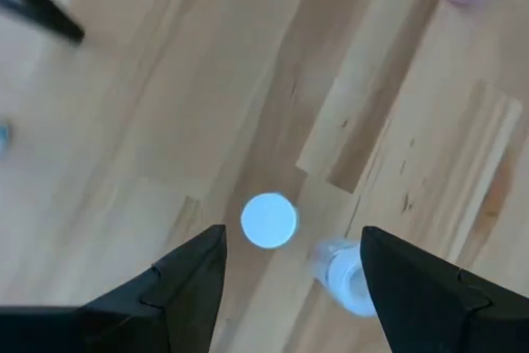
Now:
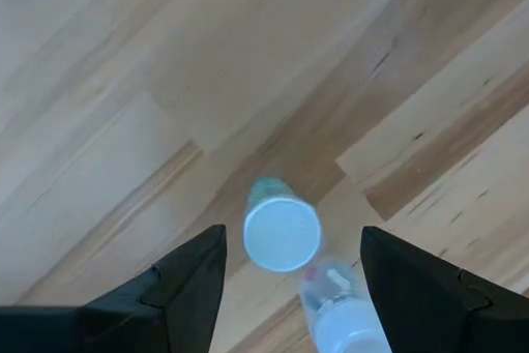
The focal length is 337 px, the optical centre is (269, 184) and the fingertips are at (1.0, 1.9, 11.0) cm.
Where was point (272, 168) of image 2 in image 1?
[254, 190]
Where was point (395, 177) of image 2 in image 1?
[344, 158]
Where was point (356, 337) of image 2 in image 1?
[353, 270]
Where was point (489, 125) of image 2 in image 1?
[390, 95]
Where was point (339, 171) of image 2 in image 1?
[301, 171]
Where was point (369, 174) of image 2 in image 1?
[323, 164]
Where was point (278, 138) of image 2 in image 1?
[248, 167]
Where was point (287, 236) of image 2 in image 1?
[276, 221]
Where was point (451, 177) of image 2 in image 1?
[383, 141]
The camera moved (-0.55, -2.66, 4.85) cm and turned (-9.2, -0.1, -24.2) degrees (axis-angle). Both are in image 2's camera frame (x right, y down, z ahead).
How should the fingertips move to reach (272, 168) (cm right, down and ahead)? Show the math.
In image 1: (254, 190)
Lens distortion: small
Corrected for the turn = (254, 190) rotated by (9.2, 0.1, 24.2) degrees = (265, 131)
Parallax in y = 131 − 168 = -37 px
Pixels from centre = 131 − 184 = -53 px
Depth = (focal length × move down − pixels from centre × move ahead) ÷ parallax = (337 × (-2.66) − (-53) × 4.85) ÷ (-37) = (-896.42 − (-257.05)) ÷ (-37) = -639.37 ÷ (-37) = 17.3 cm
Right of the camera = (x − centre x) × depth ÷ focal length = (272 − 269) × 17.3 ÷ 337 = 0.2 cm
Down from the camera = (y − centre y) × depth ÷ focal length = (168 − 184) × 17.3 ÷ 337 = -0.8 cm
Offset = (right, down, depth) − fingertips = (0.2, -0.8, 17.3) − (1.0, 1.9, 11.0) = (-0.8, -2.7, 6.3) cm
Between the fingers? no
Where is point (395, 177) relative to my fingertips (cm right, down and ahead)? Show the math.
In image 1: (344, 158)
Lens distortion: small
Corrected for the turn = (344, 158) rotated by (9.2, 0.1, 24.2) degrees = (361, 138)
Parallax in y = 138 − 177 = -39 px
Pixels from centre = 138 − 184 = -46 px
Depth = (focal length × move down − pixels from centre × move ahead) ÷ parallax = (337 × (-2.66) − (-46) × 4.85) ÷ (-39) = (-896.42 − (-223.1)) ÷ (-39) = -673.32 ÷ (-39) = 17.3 cm
Right of the camera = (x − centre x) × depth ÷ focal length = (395 − 269) × 17.3 ÷ 337 = 6.5 cm
Down from the camera = (y − centre y) × depth ÷ focal length = (177 − 184) × 17.3 ÷ 337 = -0.4 cm
Offset = (right, down, depth) − fingertips = (6.5, -0.4, 17.3) − (1.0, 1.9, 11.0) = (5.5, -2.3, 6.3) cm
Between the fingers? no
